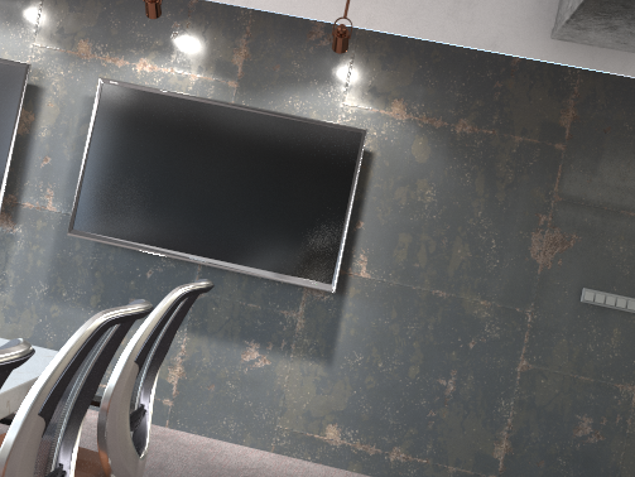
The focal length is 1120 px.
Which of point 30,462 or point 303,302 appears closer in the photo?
point 30,462

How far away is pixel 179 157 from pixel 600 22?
8.04ft

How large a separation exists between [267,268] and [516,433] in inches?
66.9

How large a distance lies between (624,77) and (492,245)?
1207 millimetres

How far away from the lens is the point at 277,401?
6618 mm

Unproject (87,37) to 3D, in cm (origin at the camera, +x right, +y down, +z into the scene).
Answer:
(-139, -122, 665)

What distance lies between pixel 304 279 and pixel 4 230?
6.13 ft

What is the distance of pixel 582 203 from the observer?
6.47m

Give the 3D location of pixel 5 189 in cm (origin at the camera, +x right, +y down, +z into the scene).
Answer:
(-190, -29, 671)

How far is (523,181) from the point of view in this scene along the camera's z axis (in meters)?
6.49

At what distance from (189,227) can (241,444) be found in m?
1.31

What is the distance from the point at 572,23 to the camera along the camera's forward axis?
5.90 m

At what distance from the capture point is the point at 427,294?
21.5 feet

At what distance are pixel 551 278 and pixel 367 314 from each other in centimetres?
106

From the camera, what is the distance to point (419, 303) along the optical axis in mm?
6545

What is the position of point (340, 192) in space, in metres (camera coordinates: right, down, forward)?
(0.13, -0.27, 6.44)

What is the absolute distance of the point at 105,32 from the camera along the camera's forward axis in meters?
6.65

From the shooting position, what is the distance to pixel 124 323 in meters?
2.96

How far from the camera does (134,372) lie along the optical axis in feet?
11.6

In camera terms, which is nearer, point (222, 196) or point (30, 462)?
point (30, 462)
